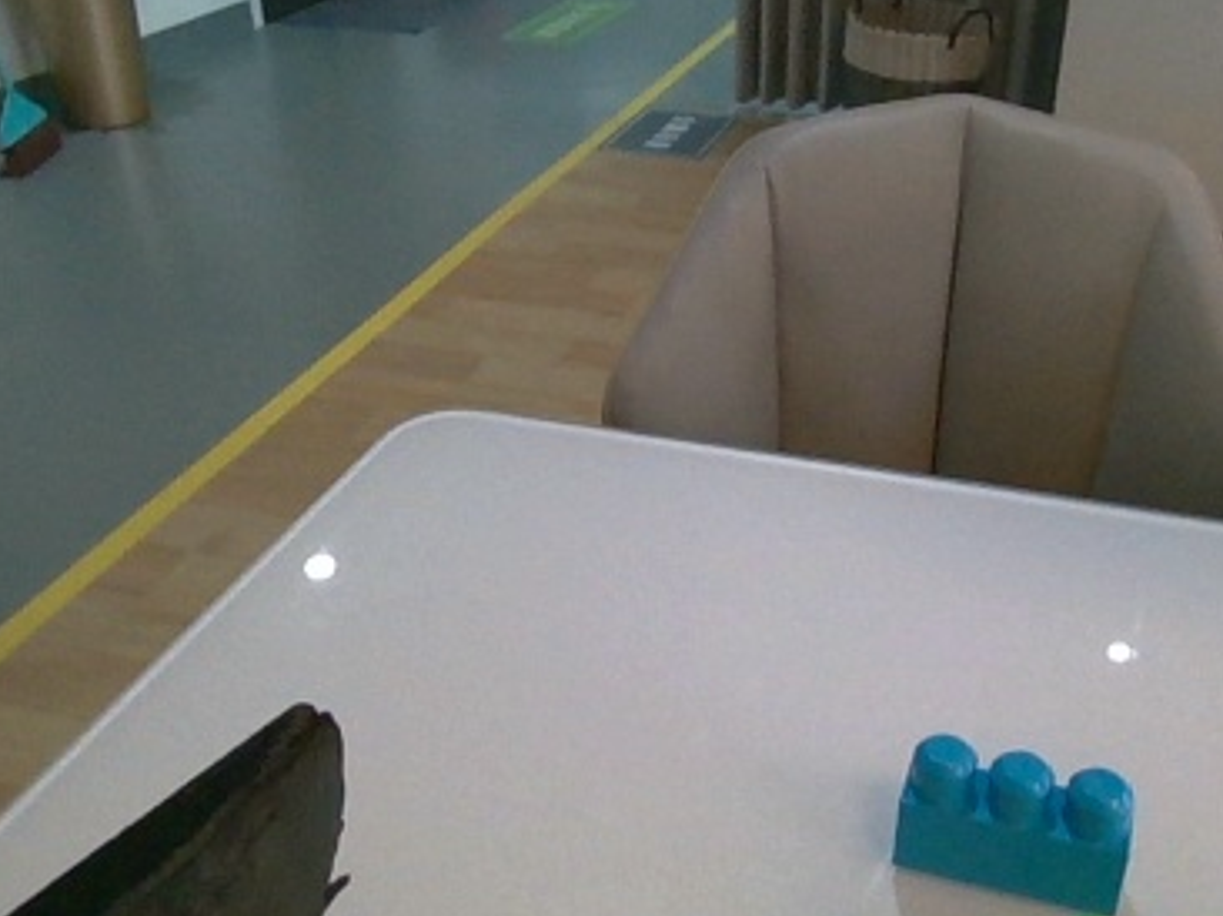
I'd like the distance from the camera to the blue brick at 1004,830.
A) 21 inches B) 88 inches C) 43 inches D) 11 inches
A
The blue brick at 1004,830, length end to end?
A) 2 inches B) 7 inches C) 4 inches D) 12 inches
C
